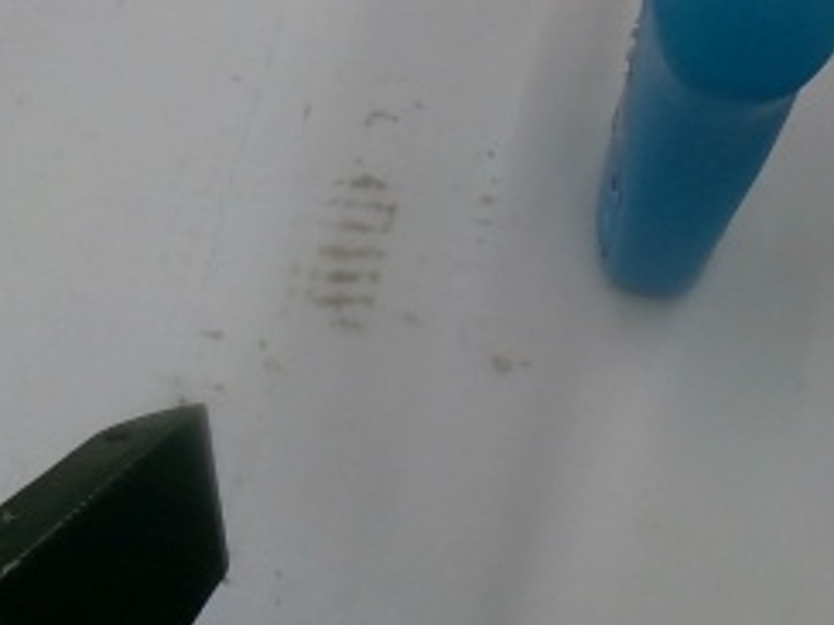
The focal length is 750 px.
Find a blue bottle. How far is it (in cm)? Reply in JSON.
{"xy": [726, 56], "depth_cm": 17.2}
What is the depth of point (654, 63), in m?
0.189
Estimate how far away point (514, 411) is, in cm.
30.7
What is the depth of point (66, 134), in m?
0.345
